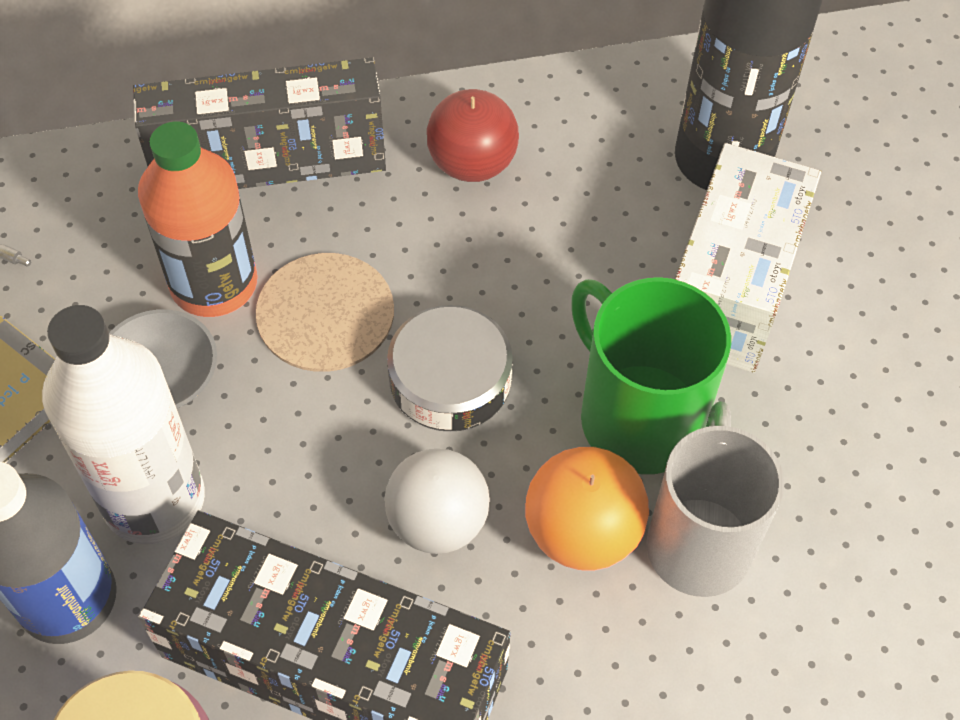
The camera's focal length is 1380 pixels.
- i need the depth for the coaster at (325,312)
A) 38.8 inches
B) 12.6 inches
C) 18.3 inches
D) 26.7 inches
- A)
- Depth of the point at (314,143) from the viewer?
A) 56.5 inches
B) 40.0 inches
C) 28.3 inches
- B)
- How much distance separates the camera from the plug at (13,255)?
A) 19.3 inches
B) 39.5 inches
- B)
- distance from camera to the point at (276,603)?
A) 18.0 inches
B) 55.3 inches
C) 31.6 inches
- C)
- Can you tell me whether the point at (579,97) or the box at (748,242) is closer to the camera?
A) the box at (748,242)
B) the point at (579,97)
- A)
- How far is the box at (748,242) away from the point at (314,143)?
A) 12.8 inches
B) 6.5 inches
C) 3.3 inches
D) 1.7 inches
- A)
